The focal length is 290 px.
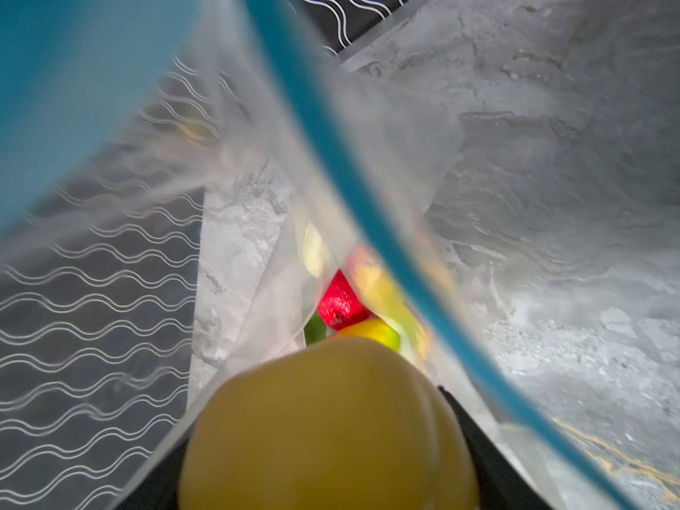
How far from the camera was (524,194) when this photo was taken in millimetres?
201

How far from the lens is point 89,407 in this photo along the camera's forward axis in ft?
1.480

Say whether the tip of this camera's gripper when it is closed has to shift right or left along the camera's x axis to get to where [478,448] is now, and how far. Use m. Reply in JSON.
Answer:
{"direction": "right", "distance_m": 0.038}

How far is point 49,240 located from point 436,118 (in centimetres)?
57.9

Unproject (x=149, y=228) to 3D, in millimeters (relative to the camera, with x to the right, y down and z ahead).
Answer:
(-370, -48, 540)

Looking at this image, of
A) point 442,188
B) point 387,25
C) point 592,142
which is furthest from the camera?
point 387,25

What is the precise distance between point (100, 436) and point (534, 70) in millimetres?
712

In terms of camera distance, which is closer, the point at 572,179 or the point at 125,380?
the point at 572,179

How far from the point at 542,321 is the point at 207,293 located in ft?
1.574

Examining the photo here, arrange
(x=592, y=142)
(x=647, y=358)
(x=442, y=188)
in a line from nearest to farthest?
(x=647, y=358) → (x=592, y=142) → (x=442, y=188)

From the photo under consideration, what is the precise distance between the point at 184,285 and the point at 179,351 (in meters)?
0.121

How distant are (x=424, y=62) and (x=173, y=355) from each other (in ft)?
1.992

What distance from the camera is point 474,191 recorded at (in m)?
0.222

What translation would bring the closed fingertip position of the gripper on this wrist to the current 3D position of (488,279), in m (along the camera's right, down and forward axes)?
(0.112, -0.032, 0.115)

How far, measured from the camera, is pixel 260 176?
0.426 m

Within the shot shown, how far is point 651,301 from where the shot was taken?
159mm

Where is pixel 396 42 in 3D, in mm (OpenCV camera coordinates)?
(57, -202, 285)

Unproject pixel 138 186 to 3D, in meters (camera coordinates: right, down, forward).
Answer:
(-0.388, -0.124, 0.531)

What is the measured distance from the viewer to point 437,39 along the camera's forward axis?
0.838 feet

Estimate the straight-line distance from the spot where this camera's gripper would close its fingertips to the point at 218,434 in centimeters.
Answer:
4.2

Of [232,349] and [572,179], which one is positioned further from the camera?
[232,349]

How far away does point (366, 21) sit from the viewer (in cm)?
33.2

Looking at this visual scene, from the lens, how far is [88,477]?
444 mm

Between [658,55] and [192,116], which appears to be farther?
[192,116]

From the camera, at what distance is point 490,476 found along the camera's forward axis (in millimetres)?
66

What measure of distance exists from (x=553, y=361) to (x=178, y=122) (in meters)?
0.622

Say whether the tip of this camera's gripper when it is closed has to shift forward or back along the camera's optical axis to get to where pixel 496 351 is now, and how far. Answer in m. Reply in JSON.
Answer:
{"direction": "forward", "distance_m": 0.107}
